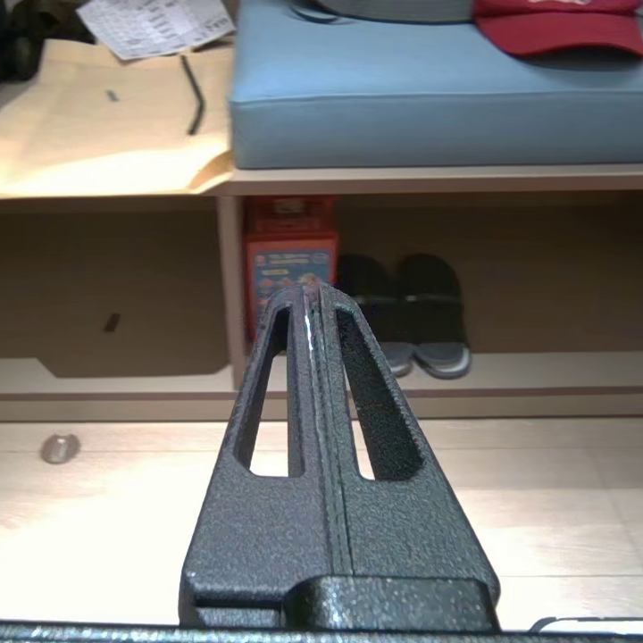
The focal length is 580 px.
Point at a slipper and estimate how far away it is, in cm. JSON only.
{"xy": [425, 275], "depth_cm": 101.7}
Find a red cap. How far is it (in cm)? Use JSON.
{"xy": [532, 28], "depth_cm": 63.0}
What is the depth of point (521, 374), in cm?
89.5
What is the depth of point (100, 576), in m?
0.749
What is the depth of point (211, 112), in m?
0.740
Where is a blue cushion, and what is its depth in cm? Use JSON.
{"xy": [362, 95], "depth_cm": 60.5}
